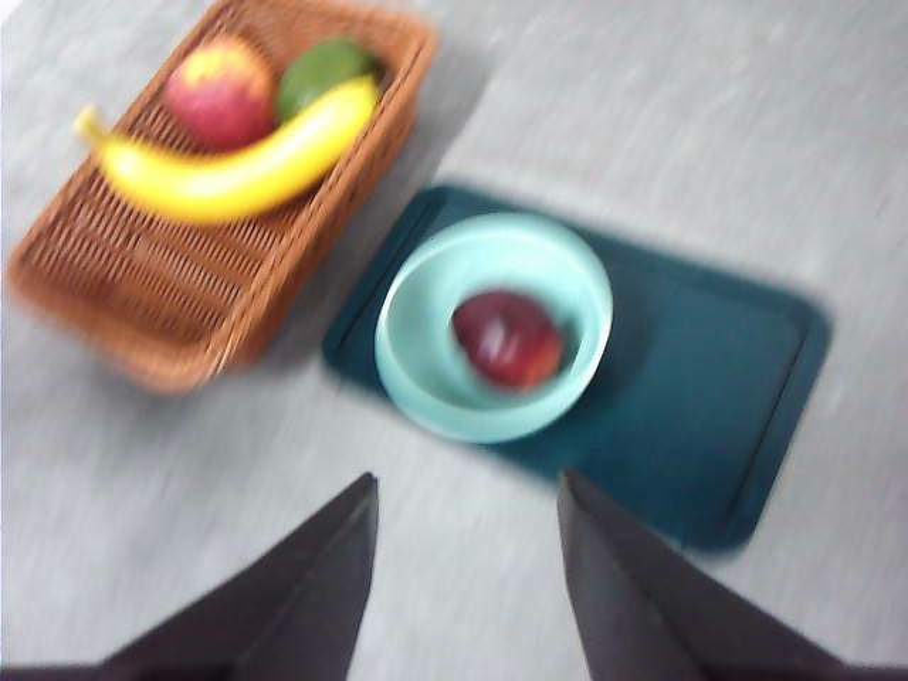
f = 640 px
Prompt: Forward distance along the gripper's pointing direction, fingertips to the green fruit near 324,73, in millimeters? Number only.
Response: 348

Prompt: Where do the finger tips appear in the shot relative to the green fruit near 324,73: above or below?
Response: below

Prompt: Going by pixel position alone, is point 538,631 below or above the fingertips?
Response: below

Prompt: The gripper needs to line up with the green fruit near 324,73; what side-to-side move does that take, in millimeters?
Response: 92 to the left

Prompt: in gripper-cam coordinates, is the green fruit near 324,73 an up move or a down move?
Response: up

